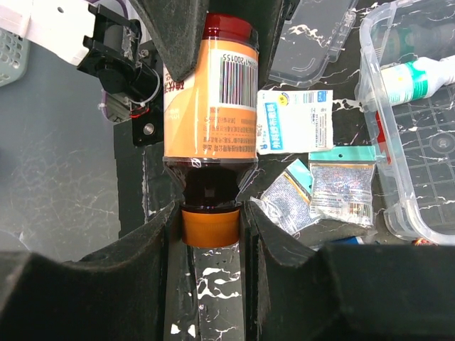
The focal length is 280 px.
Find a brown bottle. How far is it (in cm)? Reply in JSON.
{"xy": [210, 158], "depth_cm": 11.2}
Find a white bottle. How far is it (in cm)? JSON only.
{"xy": [416, 79], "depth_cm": 30.0}
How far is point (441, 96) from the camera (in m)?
0.33
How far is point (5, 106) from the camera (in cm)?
62.6
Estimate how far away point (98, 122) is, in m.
0.51
